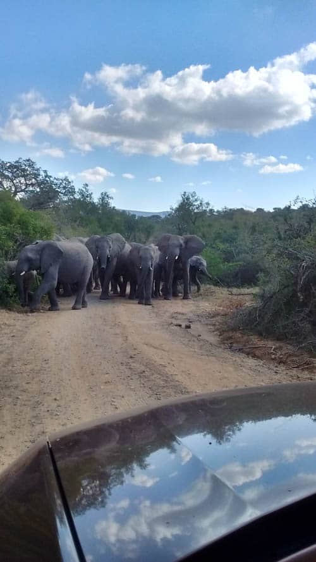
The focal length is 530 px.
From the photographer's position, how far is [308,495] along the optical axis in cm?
151

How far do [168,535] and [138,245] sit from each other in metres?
17.0

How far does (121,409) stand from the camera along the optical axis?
558 centimetres

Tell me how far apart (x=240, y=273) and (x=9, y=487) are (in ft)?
73.3

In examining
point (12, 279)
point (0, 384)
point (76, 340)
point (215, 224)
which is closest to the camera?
point (0, 384)

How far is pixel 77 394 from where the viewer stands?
20.1 ft

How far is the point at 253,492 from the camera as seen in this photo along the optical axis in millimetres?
1571

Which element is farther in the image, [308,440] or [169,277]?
[169,277]

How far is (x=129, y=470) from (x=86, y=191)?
44395 mm

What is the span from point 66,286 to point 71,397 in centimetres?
1226

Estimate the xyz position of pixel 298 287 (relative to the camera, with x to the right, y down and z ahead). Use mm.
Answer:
(2505, 124, 9375)

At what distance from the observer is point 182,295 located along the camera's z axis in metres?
20.2

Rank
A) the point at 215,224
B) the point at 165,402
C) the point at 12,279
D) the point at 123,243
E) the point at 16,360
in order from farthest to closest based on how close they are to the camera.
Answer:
the point at 215,224, the point at 123,243, the point at 12,279, the point at 16,360, the point at 165,402

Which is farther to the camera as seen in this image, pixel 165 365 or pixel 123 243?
pixel 123 243

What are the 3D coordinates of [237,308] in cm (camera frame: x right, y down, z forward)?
(190, 66, 1248)

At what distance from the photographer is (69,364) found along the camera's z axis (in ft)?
24.5

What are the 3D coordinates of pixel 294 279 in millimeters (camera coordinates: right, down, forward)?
(2566, -36, 9914)

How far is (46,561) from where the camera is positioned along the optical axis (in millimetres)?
1357

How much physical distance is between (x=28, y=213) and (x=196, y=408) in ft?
53.6

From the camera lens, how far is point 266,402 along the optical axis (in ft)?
8.63

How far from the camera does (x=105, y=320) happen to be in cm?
1182

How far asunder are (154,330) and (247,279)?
13.8 meters

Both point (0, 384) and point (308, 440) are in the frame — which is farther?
point (0, 384)
